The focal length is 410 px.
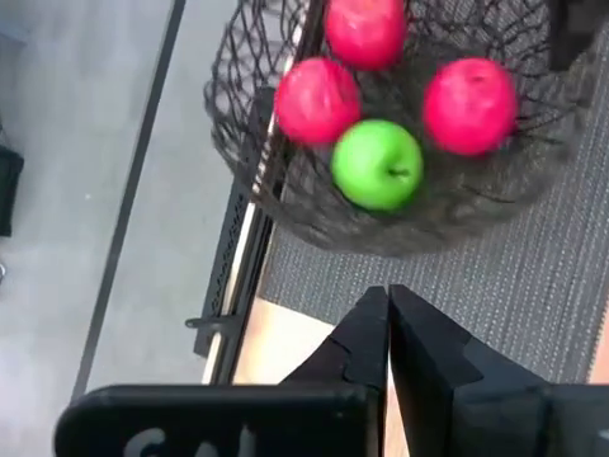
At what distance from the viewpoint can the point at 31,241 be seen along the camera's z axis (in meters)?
2.441

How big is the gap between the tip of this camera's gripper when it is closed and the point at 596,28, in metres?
0.300

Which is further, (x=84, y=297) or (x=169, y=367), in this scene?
(x=84, y=297)

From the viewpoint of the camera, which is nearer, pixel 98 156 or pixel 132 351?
pixel 132 351

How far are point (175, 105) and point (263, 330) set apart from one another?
172.3 cm

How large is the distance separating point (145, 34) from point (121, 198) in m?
0.840

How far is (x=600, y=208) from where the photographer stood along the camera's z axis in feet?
1.137

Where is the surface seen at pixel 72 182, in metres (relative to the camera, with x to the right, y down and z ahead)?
(-1.226, -0.246, 2.317)

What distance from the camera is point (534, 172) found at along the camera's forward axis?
378 mm

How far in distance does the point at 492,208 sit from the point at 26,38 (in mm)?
3227

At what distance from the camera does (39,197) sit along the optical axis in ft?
8.035

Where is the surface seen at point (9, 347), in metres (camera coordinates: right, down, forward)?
(-1.622, 0.658, 2.423)

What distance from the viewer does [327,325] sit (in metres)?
0.471

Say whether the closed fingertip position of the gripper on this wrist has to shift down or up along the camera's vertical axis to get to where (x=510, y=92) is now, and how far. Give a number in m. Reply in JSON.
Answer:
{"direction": "up", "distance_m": 0.141}

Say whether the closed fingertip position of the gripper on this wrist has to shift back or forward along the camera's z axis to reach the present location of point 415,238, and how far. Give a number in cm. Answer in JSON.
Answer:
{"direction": "forward", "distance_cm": 31.2}

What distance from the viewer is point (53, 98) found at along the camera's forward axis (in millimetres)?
2499

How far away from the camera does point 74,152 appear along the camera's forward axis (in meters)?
2.340

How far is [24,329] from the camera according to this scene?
2373 millimetres

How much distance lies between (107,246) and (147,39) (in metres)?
1.054

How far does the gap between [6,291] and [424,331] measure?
2.976m

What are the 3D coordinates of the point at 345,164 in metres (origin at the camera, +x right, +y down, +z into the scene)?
(0.040, -0.061, 0.389)

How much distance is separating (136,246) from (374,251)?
181.1 cm

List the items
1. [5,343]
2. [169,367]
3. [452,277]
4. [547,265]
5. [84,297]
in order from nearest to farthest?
1. [547,265]
2. [452,277]
3. [169,367]
4. [84,297]
5. [5,343]

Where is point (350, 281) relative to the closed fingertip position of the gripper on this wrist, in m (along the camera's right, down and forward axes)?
(0.032, 0.039, 0.353)

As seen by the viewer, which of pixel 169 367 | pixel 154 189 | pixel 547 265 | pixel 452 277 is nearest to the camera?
pixel 547 265

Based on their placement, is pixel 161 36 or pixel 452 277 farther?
pixel 161 36

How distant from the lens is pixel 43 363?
2.262 metres
